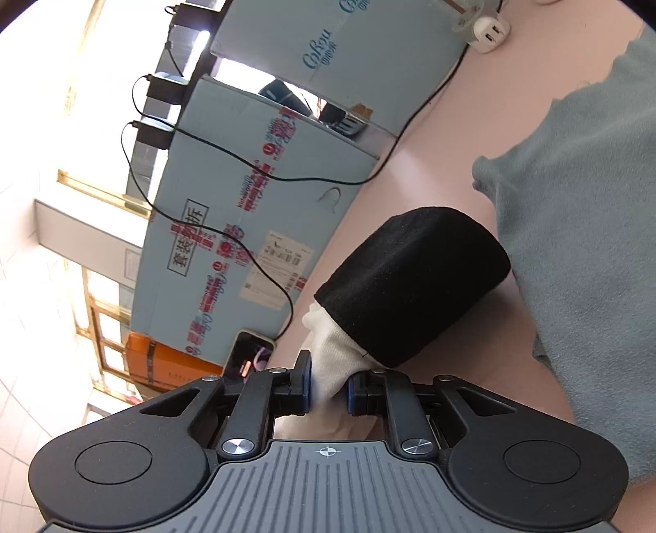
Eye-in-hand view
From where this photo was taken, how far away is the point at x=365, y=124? about 54.1cm
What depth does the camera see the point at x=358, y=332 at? about 9.4cm
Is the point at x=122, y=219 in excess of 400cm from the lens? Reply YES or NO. NO
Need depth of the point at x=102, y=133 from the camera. about 214.8cm
